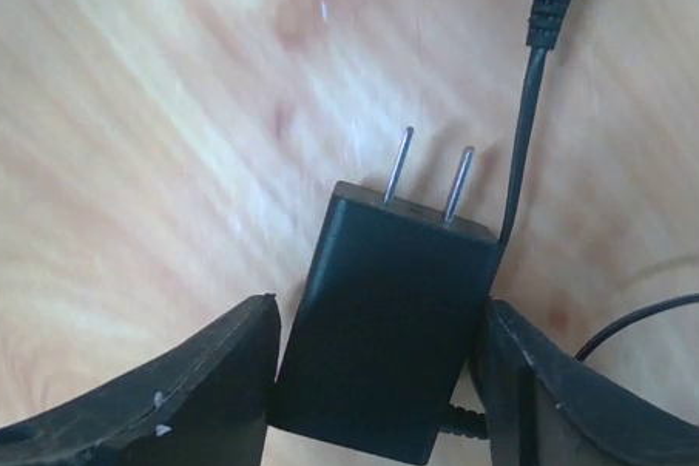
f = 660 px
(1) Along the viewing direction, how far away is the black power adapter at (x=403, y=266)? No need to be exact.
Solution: 13 centimetres.
